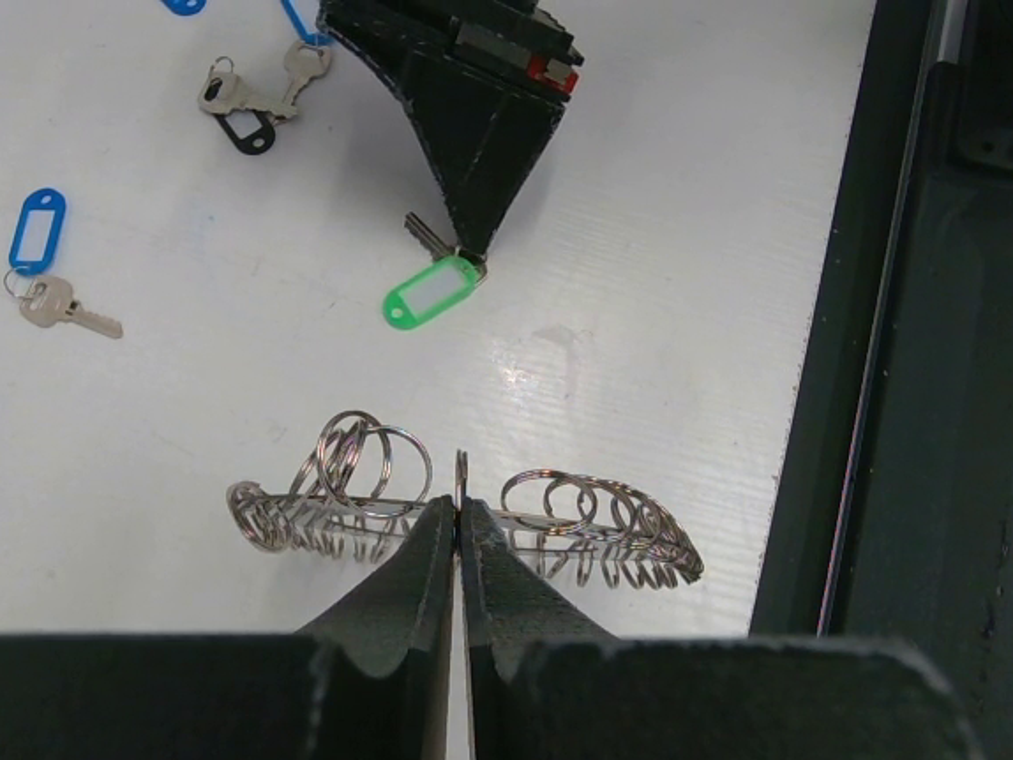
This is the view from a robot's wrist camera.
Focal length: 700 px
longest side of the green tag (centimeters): 5.0
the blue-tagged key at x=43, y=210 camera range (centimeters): 34.6
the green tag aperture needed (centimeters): 2.2
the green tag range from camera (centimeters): 33.6
